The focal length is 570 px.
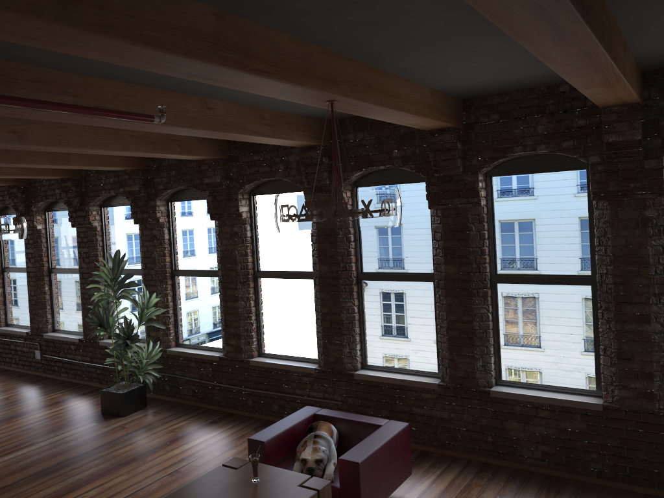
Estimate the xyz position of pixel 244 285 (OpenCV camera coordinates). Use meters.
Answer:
(-1.07, 0.77, 6.98)

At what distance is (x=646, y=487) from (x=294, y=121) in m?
4.38

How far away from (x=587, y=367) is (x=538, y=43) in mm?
3493

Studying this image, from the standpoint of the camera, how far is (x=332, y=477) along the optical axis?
438 cm

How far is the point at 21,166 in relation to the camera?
21.2ft

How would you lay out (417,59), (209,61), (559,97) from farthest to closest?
(559,97)
(417,59)
(209,61)

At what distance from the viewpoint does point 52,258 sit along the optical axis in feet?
30.9

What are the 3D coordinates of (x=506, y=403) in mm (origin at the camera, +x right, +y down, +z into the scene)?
(1599, 1652, 5257)

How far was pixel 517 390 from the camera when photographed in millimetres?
5268

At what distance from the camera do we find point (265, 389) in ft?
22.4

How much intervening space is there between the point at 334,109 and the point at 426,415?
3.36 meters

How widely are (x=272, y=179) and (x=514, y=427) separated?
12.1 feet

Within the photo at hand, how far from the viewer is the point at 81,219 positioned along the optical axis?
8557mm

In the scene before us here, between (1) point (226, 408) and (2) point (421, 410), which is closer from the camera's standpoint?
(2) point (421, 410)

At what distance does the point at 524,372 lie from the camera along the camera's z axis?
5327mm

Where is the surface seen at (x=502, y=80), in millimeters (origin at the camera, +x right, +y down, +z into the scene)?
(1354, -1129, 4554)

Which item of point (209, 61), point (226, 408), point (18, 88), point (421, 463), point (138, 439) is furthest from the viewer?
point (226, 408)

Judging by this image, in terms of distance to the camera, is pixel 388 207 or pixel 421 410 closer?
pixel 388 207

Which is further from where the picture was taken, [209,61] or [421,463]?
[421,463]

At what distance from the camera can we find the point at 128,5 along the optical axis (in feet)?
7.28

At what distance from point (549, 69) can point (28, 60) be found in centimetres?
349

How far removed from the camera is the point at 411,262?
19.4 feet

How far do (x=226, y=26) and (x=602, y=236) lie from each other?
362 cm
